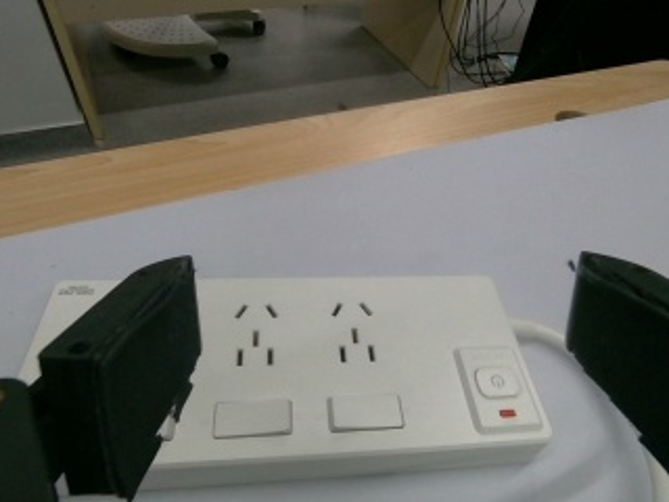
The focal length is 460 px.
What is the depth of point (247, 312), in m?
0.208
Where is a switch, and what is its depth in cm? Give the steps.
Location: (247, 419)
Edge pixels: (213, 420), (290, 417)
Apparent size = √((290 - 213)² + (420 - 417)²) = 77 px
Physical size ≈ 2.9 cm
Distance = focal length · physical size / apparent size = 460 · 2.9 / 77 = 17.3 cm
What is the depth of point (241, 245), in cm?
26.9
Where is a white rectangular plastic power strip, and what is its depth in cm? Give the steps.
Location: (360, 377)
Edge pixels: (334, 280), (348, 474)
Apparent size = √((348 - 334)² + (474 - 280)²) = 195 px
Physical size ≈ 8.6 cm
Distance = focal length · physical size / apparent size = 460 · 8.6 / 195 = 20.3 cm
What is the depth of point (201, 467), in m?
0.164
